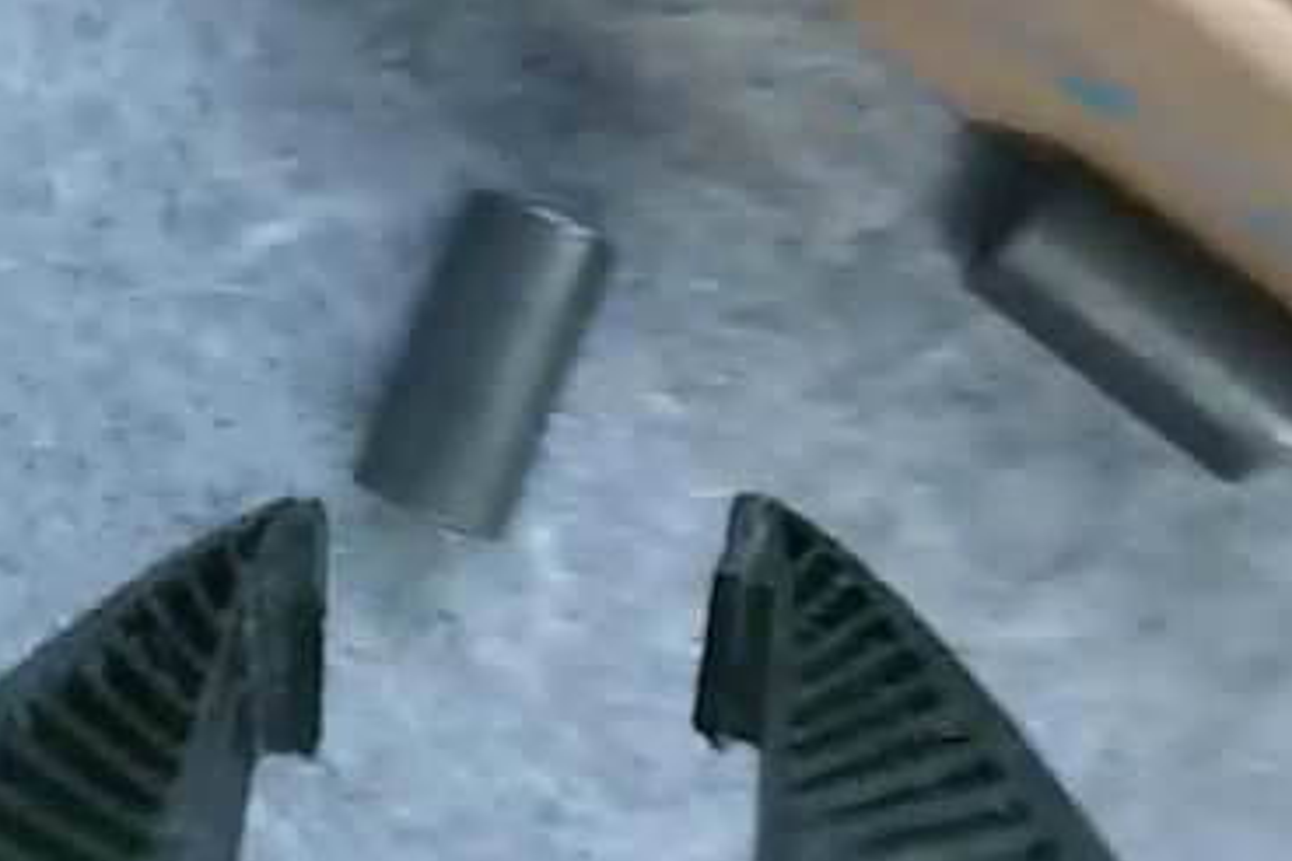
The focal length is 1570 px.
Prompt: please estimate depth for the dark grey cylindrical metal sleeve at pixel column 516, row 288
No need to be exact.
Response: The depth is 16 cm.

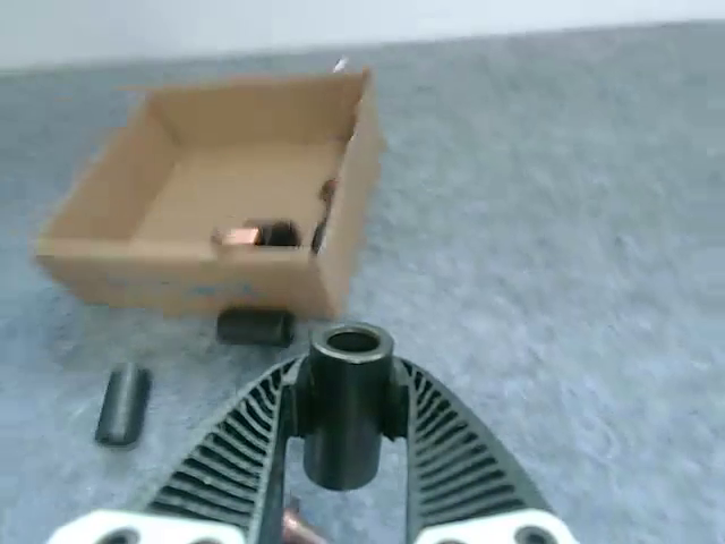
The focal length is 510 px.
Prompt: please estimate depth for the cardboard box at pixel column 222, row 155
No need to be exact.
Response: The depth is 36 cm.

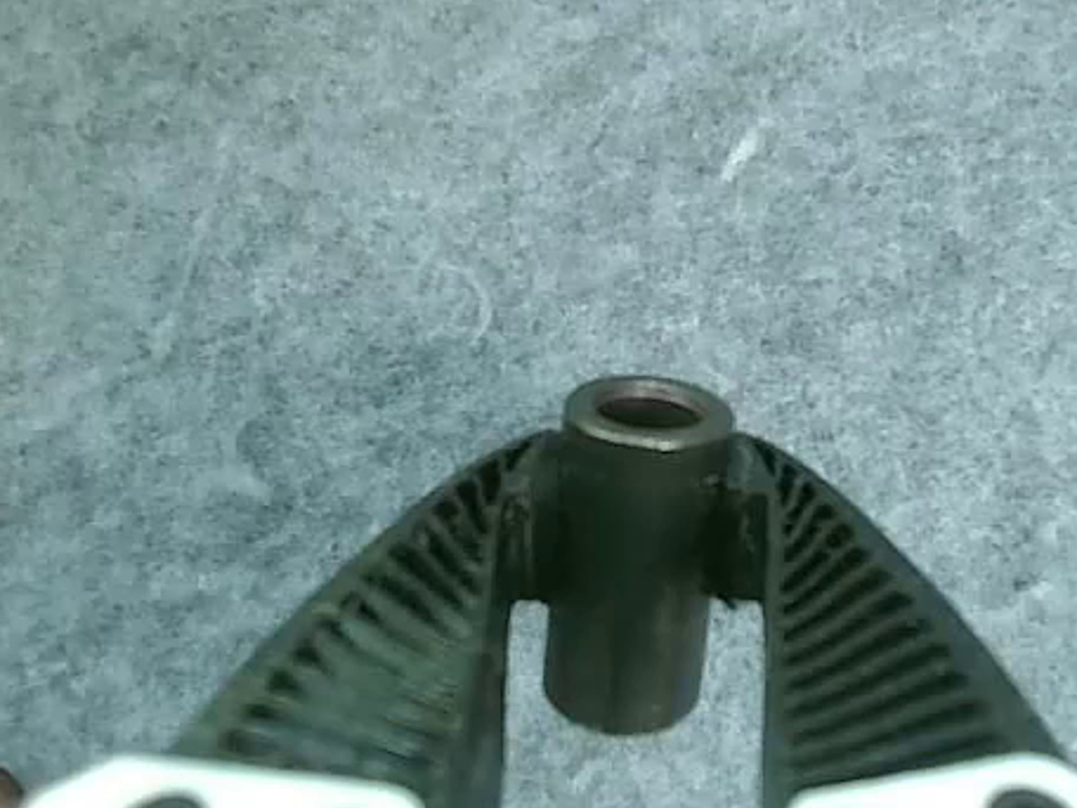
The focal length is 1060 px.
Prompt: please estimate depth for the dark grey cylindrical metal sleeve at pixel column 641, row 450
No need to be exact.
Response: The depth is 11 cm.

